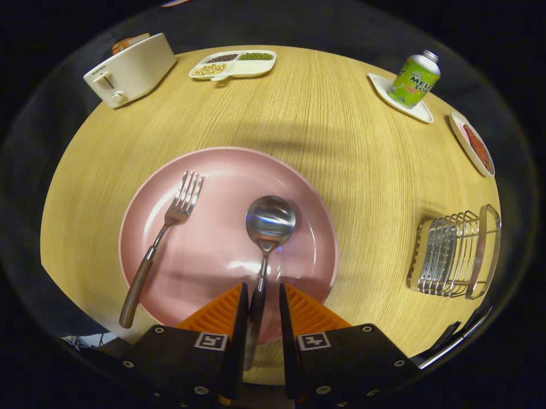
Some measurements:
- What distance separates the pink plate located at 214,244 from the camera? Report lengths in inches. Leave out the unit.
= 7
- closer one? the round wooden table located at 362,170 / the fork located at 177,215
= fork
- Between the surface at 129,140 and the metal spoon located at 269,218, which is nearer the lens?
= metal spoon located at 269,218
- Can you estimate how far the metal spoon located at 269,218 is from the surface at 390,105? Report lengths in inches. Leave out the unit.
= 13
- In three-dimensional space, how far apart are the fork located at 177,215 and the round wooden table located at 362,170? Report lengths in inches. Leave out the unit.
= 8
- Taking depth into account, what's the distance between the pink plate located at 214,244 and the surface at 383,301? Report lengths in inches. Leave out the unit.
= 8
- Along the viewing direction, how far away is the surface at 390,105? Report lengths in inches. Leave out the unit.
= 10
- camera to the surface at 292,84 distance pls
Report lengths in inches. Leave out the unit.
= 10
